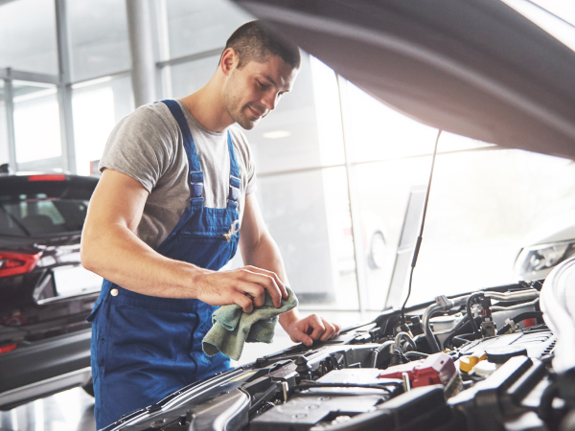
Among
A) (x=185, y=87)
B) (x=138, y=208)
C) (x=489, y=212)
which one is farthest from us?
(x=185, y=87)

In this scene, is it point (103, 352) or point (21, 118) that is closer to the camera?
point (103, 352)

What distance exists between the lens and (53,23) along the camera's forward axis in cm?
834

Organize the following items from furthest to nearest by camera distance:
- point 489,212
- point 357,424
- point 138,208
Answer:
point 489,212
point 138,208
point 357,424

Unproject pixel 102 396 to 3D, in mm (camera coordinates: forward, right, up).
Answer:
(1444, -461, -453)

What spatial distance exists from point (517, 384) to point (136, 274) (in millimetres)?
800

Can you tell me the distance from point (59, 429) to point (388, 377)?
2753mm

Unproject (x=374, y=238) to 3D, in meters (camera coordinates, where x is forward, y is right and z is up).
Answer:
(6.25, 0.96, -0.26)

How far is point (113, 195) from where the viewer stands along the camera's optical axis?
1.34m

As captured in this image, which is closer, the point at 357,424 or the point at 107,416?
the point at 357,424

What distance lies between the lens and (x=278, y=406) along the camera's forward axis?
0.84m

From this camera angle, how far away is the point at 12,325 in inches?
94.9

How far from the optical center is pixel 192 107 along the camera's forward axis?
1633 mm

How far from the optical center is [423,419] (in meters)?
0.71

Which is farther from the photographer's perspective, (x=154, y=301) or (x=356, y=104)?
(x=154, y=301)

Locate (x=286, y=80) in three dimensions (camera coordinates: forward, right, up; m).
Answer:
(1.47, 0.00, 0.35)

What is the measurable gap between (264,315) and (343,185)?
499cm

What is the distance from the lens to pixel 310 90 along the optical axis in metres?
6.05

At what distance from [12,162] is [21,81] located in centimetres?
127

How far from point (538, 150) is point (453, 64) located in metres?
0.18

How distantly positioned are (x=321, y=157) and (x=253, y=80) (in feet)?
15.3

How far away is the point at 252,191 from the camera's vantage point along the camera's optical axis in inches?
74.3

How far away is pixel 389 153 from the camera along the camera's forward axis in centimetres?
568
